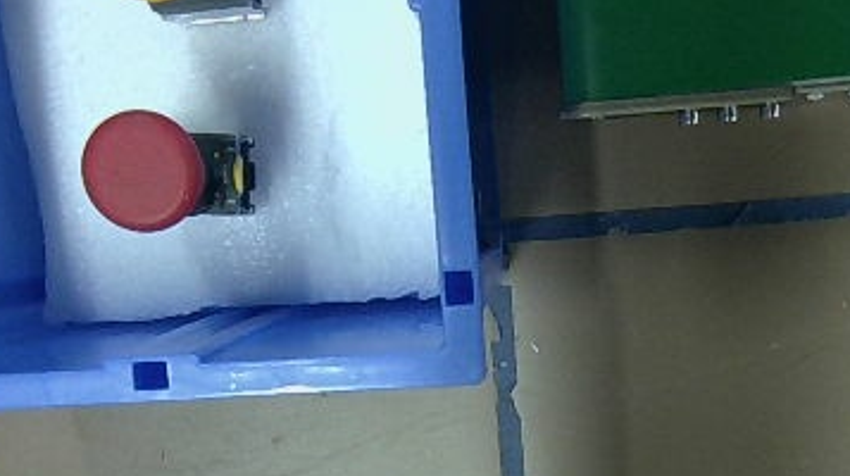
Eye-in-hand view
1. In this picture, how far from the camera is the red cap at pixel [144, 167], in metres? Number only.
0.35
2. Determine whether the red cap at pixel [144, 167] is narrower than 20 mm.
no
